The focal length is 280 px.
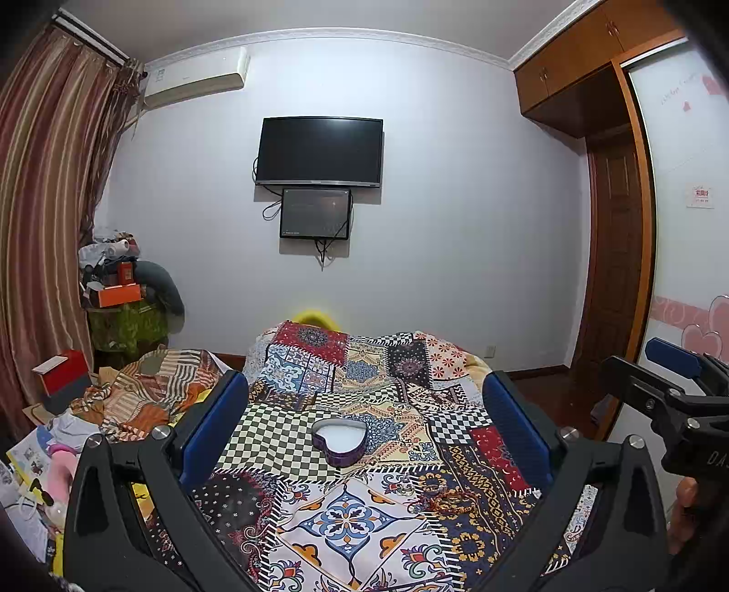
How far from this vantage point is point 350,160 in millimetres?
1483

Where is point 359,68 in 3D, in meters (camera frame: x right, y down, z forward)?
(-0.038, -1.516, 1.434)

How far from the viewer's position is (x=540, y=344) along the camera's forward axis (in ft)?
6.22

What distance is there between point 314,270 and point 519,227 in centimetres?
141.3

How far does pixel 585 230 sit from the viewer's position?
1.73 m

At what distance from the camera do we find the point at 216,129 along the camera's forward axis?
1428 mm

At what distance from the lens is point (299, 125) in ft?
4.66

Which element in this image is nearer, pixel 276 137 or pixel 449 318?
pixel 276 137

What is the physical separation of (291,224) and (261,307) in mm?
543

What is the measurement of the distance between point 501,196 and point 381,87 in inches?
42.93

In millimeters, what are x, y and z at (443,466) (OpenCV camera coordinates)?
(123, 272, 370)

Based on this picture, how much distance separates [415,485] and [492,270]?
1675 mm

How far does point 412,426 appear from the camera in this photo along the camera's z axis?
473 mm

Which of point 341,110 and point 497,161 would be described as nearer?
point 341,110

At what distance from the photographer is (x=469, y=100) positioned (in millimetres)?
1527

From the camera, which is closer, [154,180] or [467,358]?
[467,358]

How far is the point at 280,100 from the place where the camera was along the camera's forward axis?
4.713 feet
